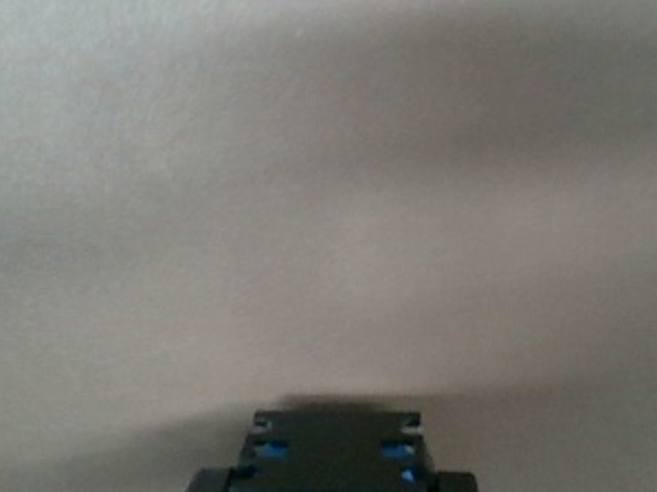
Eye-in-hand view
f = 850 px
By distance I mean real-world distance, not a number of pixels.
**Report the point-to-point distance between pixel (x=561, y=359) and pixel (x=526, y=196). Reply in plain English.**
Somewhere around 3 cm.

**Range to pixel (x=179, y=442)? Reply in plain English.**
The depth is 18 cm.

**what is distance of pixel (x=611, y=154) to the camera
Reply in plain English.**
It's 16 cm away.

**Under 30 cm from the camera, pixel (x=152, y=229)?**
yep

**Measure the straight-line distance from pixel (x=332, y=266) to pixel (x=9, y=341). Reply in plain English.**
I'd say 7 cm.

